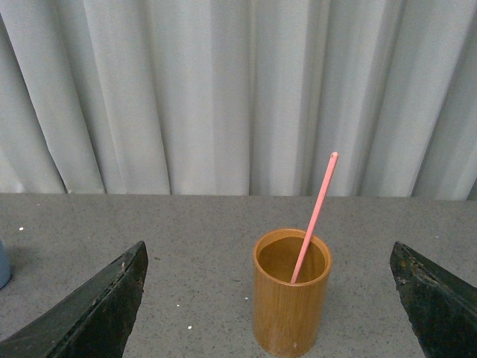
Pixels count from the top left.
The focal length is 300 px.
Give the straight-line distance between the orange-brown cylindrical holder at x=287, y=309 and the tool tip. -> approximately 0.221m
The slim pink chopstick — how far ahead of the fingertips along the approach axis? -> approximately 0.172m
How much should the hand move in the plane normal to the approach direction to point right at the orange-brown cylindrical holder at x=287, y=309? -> 0.040m right / 0.185m down
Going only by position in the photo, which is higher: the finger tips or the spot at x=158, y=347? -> the finger tips
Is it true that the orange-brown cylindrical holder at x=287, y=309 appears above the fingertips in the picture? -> no
